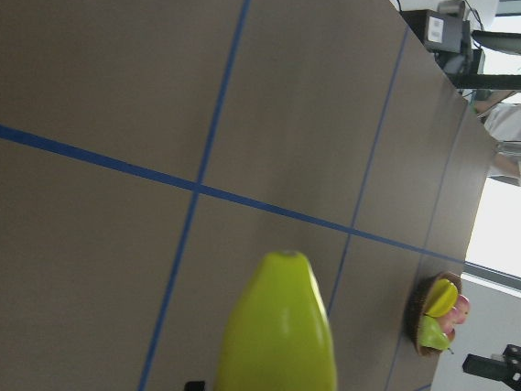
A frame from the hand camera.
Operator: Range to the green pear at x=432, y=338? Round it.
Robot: 1.05 m.
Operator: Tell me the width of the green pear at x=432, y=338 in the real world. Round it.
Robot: 0.07 m.
